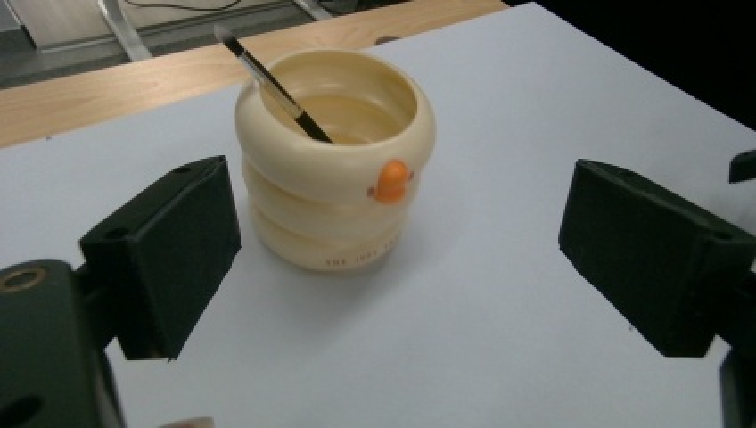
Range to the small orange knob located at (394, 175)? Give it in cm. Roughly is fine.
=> around 17 centimetres
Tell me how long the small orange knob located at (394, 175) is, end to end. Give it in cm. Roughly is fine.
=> around 2 centimetres
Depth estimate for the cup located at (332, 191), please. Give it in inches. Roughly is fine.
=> around 7 inches
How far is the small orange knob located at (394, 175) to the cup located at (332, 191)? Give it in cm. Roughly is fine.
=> around 3 centimetres
